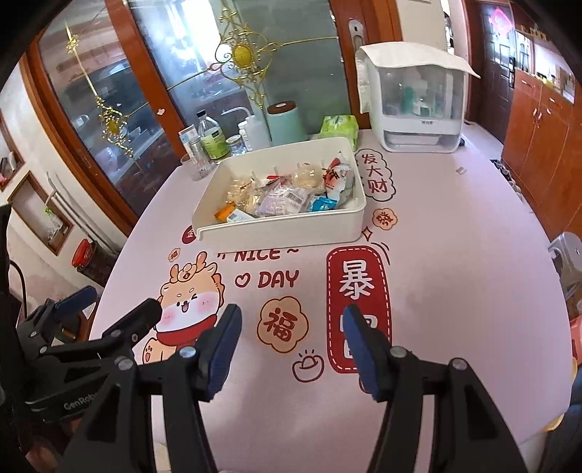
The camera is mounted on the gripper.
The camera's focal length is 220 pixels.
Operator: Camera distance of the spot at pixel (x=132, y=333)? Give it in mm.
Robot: approximately 101 mm
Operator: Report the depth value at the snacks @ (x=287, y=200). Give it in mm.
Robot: approximately 370 mm
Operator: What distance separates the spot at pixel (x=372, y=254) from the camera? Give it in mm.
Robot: approximately 361 mm
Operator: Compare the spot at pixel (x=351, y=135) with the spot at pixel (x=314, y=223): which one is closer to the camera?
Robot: the spot at pixel (x=314, y=223)
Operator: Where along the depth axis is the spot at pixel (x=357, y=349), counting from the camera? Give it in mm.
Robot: approximately 93 mm
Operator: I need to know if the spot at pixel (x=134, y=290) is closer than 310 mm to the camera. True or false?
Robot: false
